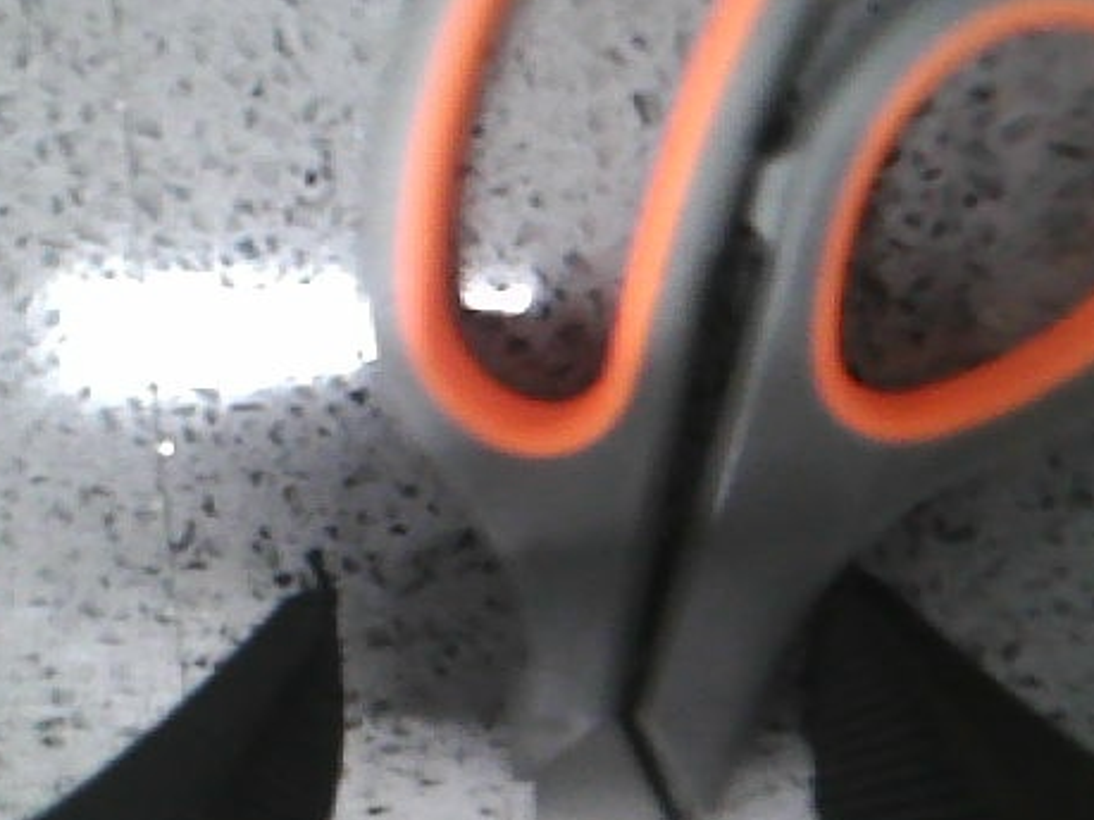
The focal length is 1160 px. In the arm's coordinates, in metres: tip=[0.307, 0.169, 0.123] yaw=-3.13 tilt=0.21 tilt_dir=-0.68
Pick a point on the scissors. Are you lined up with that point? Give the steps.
Scissors: pixel (659, 623)
Spot straight below the gripper: (597, 654)
Offset right in the picture ≈ 0.006 m
Offset up in the picture ≈ 0.002 m
Picture right, in the arm's axes = (cos(yaw), sin(yaw)) = (cos(-3.13), sin(-3.13)) = (-1.000, -0.012)
Picture up, in the arm's axes = (-sin(yaw), cos(yaw)) = (0.012, -1.000)
Move = offset right × picture right + offset up × picture up = 0.006 × (-1.000, -0.012) + 0.002 × (0.012, -1.000) = (-0.006, -0.002) m
New position = tip + move = (0.307, 0.169) + (-0.006, -0.002) = (0.301, 0.167) m
Distance to move = √((-0.006)² + (-0.002)²) = 0.006 m
Lined up (within 0.02 m)? 0.006 < 0.02, so yes
